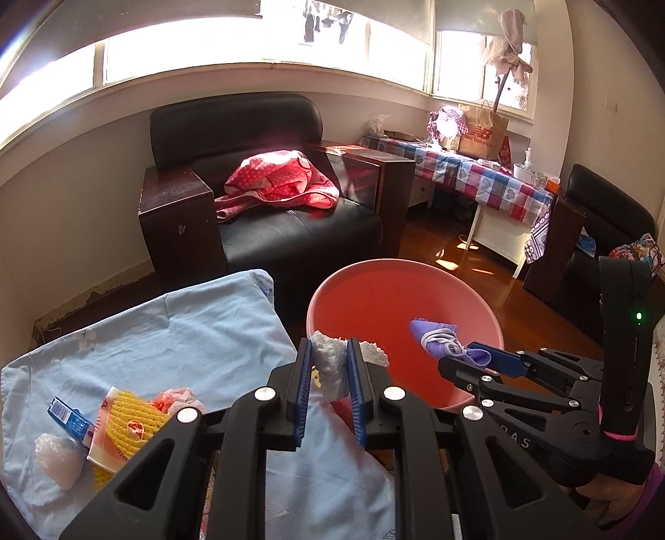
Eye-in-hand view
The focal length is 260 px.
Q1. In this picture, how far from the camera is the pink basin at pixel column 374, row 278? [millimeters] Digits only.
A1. 349

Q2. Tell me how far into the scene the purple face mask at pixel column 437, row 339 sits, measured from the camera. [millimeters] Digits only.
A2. 203

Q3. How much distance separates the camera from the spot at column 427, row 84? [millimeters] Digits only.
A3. 1625

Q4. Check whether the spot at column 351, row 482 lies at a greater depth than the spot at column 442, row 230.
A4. no

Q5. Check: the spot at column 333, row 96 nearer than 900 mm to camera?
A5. no

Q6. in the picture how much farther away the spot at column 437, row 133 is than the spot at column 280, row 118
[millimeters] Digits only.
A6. 383

